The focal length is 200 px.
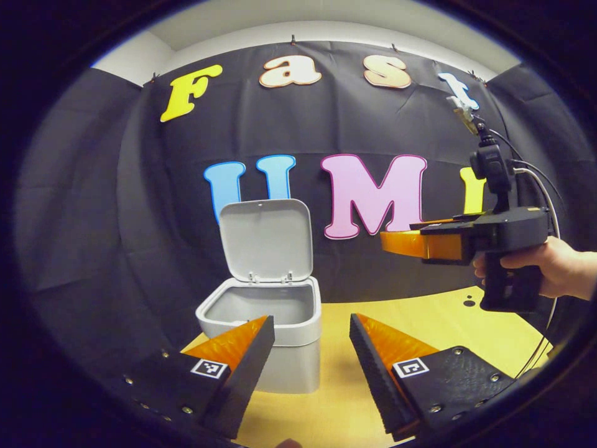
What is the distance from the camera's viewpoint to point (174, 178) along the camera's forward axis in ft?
2.195

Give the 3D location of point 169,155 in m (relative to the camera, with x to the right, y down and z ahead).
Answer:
(-0.533, -0.322, 0.649)

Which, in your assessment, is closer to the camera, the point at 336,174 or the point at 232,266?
the point at 232,266

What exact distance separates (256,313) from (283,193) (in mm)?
419

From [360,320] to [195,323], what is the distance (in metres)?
1.009

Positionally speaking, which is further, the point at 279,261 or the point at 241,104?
the point at 241,104

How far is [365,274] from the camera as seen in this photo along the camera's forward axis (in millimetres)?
676

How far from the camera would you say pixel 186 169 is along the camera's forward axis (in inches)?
25.86

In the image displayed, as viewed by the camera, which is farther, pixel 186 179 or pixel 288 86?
pixel 186 179

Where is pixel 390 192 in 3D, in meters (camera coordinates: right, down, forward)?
(0.292, -0.117, 0.584)

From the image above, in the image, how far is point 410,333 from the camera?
0.478 m

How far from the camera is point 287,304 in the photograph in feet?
1.459

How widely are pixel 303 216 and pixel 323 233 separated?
0.923ft

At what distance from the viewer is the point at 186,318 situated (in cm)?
76.9

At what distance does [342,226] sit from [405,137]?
41.7 centimetres

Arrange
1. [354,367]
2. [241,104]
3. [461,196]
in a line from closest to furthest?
[354,367] → [461,196] → [241,104]

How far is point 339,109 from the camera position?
57.1cm

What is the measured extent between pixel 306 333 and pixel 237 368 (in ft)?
0.652

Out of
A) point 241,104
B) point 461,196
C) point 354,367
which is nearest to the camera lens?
point 354,367

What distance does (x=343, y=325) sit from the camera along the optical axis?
1.923 ft

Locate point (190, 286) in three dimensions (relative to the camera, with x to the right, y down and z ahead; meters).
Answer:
(-0.490, 0.312, 0.763)

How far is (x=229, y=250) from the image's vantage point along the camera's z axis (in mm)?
414

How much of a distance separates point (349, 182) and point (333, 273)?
1.210 feet
